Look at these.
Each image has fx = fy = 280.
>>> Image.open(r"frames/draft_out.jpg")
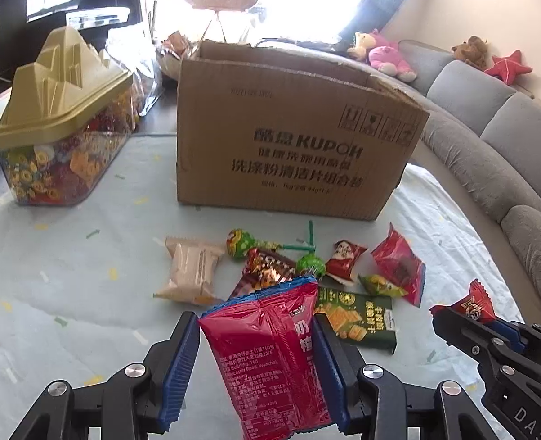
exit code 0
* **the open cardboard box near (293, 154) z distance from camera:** 248 mm
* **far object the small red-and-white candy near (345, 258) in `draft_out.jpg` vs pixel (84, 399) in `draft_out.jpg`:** The small red-and-white candy near (345, 258) in `draft_out.jpg`
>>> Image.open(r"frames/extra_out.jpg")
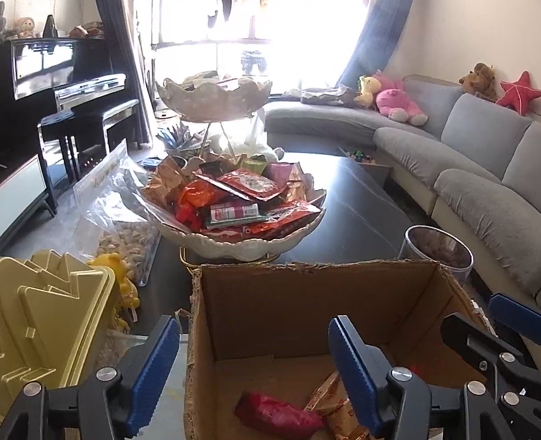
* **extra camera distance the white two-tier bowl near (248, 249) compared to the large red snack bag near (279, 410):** 115 mm
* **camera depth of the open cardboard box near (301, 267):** 216 mm
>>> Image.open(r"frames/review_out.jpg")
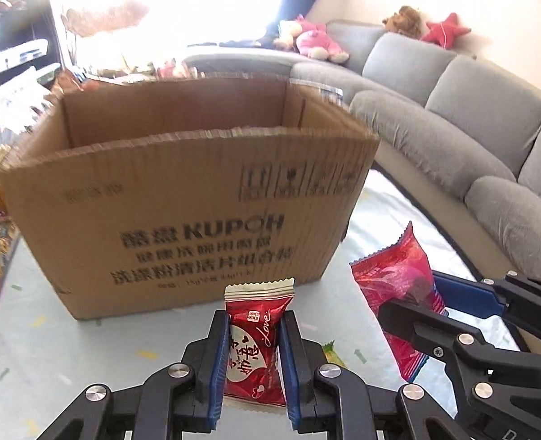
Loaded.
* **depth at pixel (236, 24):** 2557 mm
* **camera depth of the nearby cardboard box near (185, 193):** 141 mm
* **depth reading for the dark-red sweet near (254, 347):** 111 mm
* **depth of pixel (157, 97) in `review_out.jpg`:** 225 mm
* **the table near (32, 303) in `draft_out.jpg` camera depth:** 157 mm
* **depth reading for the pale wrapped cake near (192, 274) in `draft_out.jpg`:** 187 mm
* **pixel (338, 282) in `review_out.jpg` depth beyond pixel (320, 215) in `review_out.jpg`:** 72 mm
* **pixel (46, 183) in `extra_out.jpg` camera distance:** 1162 mm
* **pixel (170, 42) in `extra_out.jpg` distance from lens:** 3179 mm
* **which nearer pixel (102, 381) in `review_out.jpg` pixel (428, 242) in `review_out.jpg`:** Pixel (102, 381) in `review_out.jpg`
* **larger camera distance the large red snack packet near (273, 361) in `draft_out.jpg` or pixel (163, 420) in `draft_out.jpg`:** The large red snack packet near (273, 361) in `draft_out.jpg`
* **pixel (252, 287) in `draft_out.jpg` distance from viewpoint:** 210 mm
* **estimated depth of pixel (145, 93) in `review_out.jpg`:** 218 mm
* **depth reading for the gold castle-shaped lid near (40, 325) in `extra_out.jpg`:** 147 mm
